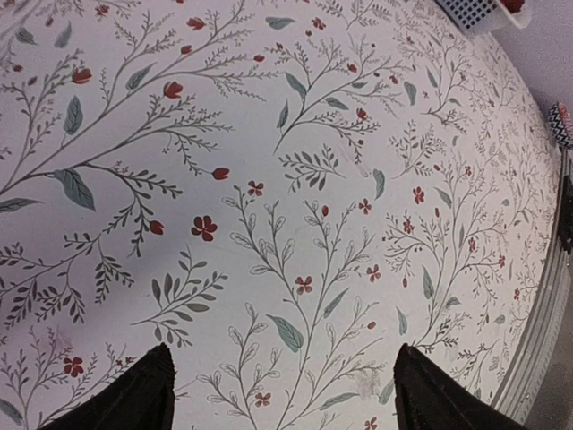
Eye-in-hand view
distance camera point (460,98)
Around 34.5 cm.
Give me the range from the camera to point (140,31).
It's about 20.2 cm away.
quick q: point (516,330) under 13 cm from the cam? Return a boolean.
False
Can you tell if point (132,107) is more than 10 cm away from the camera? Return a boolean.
True
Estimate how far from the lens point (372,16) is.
It's roughly 31.3 cm from the lens.
